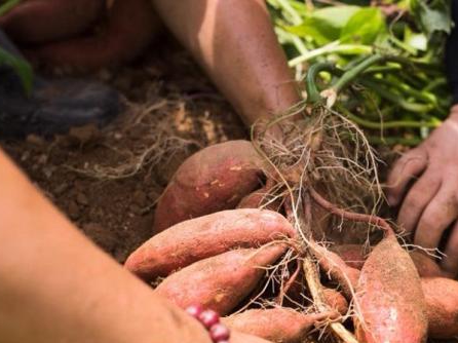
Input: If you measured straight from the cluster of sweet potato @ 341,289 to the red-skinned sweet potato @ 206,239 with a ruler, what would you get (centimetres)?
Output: ~13.7cm
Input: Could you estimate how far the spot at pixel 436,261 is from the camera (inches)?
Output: ~49.5in
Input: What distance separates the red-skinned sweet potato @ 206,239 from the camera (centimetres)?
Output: ~113.1cm
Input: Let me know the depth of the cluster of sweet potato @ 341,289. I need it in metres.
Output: ~1.146m
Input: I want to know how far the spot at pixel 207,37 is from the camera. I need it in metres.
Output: ~1.343m
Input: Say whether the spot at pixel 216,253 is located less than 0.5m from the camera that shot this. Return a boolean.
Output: False
